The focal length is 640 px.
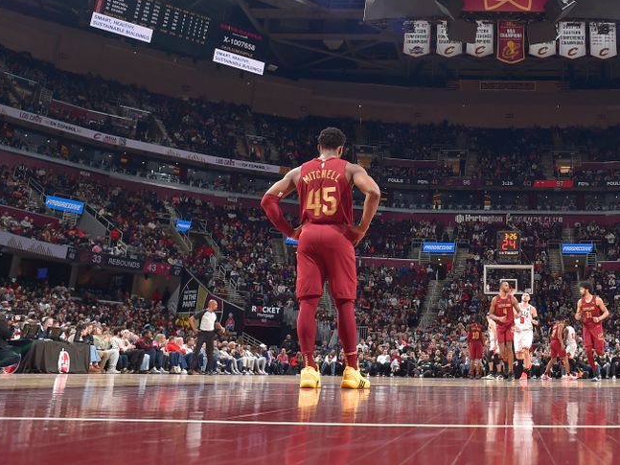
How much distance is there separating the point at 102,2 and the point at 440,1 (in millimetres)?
19399

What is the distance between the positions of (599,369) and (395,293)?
15688 mm

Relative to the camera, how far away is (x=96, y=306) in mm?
26907

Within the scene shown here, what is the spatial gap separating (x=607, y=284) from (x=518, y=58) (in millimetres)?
18653

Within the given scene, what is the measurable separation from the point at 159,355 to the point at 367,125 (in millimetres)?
29408

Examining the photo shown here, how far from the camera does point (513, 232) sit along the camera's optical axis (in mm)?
32641

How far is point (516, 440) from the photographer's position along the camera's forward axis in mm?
2161

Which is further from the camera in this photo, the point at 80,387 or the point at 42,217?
the point at 42,217

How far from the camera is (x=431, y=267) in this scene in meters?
37.8

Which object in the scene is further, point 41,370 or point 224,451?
point 41,370

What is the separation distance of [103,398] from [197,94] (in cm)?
3943

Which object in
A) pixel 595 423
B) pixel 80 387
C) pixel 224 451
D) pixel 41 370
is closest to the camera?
pixel 224 451

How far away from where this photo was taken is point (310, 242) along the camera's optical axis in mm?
5588

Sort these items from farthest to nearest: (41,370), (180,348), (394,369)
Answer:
(394,369), (180,348), (41,370)

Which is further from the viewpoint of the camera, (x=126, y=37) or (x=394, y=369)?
(x=126, y=37)

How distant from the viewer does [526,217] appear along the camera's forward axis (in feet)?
131

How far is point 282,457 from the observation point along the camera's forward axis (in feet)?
5.64

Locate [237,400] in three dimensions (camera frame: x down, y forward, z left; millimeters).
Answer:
(1119, 4295, 485)

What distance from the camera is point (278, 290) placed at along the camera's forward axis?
106 ft

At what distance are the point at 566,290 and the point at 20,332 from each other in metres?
28.1

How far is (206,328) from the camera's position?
52.1 ft

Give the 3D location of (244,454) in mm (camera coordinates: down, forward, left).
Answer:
(608, 1758, 178)

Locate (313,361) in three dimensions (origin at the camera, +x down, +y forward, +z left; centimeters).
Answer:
(120, 594, -4)
